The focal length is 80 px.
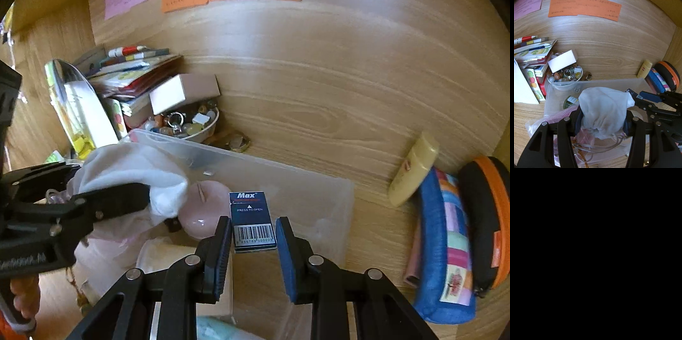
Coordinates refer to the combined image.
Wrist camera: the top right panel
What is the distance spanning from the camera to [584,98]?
9.6 centimetres

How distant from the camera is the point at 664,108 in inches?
9.35

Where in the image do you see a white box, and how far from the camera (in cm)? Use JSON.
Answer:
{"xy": [562, 60], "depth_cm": 17.5}

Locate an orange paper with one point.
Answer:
(584, 9)

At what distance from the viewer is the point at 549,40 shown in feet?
0.554

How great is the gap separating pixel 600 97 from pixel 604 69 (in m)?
0.229

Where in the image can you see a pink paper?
(525, 9)

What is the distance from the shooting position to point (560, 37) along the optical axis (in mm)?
190

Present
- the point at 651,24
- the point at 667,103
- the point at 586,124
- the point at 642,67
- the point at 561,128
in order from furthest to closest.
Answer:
the point at 642,67, the point at 651,24, the point at 667,103, the point at 586,124, the point at 561,128

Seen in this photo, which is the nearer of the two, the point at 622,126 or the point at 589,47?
the point at 622,126

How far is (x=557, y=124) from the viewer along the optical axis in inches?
2.85

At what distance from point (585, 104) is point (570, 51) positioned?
136 millimetres

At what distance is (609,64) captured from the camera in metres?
0.300

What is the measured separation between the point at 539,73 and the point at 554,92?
0.195ft

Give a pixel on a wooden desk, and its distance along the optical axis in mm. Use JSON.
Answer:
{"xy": [614, 42], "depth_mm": 239}

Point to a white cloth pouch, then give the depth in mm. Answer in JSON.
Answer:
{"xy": [604, 110], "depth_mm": 89}

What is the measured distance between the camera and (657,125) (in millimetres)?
57

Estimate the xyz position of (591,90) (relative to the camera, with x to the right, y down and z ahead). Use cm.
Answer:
(-0.9, 0.9, 10.5)

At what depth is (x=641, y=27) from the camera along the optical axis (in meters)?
0.199

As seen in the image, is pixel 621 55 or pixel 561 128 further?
pixel 621 55

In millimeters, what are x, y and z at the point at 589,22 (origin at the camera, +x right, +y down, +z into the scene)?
(-26, -175, 178)
